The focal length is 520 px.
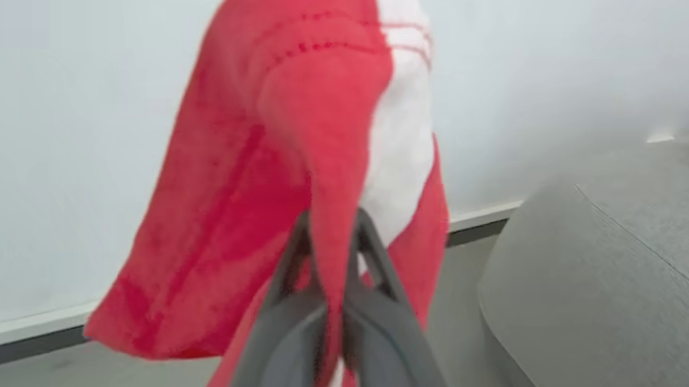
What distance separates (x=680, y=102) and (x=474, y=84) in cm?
54.3

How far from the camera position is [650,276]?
494mm

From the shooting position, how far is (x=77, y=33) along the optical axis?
461 millimetres

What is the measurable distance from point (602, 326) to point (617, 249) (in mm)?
78

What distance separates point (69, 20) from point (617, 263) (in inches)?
22.47

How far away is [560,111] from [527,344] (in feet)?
1.38

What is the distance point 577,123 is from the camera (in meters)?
0.89

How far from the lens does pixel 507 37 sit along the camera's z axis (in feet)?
2.32

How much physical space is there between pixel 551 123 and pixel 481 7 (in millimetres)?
288

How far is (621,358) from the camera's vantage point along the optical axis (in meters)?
0.50

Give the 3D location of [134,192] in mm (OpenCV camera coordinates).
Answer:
(-241, 0, 581)

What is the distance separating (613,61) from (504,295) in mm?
463

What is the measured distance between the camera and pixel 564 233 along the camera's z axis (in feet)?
1.85

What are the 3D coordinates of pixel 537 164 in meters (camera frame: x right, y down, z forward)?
(0.334, -0.051, 0.906)

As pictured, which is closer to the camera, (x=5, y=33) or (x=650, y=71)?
(x=5, y=33)

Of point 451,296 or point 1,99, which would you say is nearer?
point 1,99

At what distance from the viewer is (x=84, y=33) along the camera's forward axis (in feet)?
1.52

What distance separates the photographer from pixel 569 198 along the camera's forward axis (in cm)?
58.9

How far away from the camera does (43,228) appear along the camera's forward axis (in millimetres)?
556

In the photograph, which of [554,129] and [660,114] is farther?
[660,114]

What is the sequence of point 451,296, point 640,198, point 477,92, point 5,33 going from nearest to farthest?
point 5,33 < point 640,198 < point 477,92 < point 451,296

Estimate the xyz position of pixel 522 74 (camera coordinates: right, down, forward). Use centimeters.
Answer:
(26.0, -17.5, 76.0)

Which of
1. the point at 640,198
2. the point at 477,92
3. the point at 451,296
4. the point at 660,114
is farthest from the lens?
the point at 660,114
